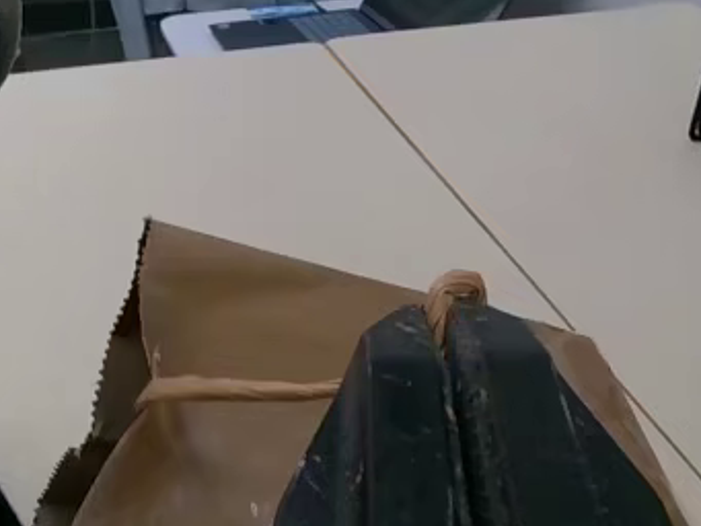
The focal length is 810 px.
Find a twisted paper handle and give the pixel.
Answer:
[268, 389]

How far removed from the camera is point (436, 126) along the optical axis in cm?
57.8

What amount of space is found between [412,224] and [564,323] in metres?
0.114

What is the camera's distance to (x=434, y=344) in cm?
8.4

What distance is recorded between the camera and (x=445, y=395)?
7.4cm

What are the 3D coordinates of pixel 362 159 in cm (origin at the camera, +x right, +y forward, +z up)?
(0.8, 53.5, 6.9)

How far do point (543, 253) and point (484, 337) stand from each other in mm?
375

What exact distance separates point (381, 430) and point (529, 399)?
0.044 feet

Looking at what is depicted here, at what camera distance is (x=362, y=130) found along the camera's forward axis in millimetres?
572

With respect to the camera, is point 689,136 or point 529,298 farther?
point 689,136

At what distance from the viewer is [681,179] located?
513 mm

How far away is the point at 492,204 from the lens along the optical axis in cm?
48.6

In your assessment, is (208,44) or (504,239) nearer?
(504,239)

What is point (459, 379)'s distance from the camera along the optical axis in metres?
0.076

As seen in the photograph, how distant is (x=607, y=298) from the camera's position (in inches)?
16.09

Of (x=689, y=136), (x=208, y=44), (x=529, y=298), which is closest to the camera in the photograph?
(x=529, y=298)

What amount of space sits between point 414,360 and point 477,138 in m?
0.500

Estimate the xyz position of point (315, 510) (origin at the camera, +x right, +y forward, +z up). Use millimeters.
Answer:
(-3, 65, -20)
